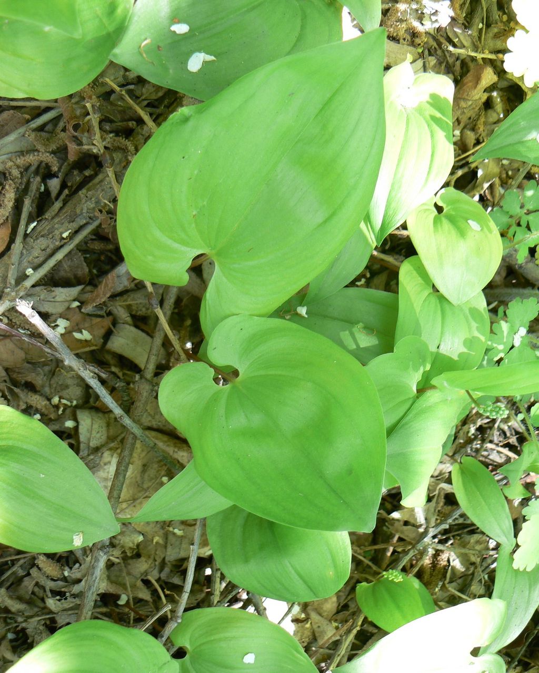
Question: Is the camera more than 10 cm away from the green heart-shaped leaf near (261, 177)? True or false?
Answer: true

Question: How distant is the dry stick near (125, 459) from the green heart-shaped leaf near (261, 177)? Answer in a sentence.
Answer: The distance is about 12.4 cm.

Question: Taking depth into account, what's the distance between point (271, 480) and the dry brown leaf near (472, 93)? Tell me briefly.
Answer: ~19.6 cm

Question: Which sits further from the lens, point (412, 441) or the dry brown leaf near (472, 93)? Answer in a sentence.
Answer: The dry brown leaf near (472, 93) is deeper.

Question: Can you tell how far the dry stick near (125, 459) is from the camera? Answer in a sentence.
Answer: I'd say 28.3 cm.

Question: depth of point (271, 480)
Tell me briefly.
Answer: 22.0 cm.

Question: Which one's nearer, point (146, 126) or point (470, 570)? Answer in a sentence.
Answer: Point (146, 126) is in front.

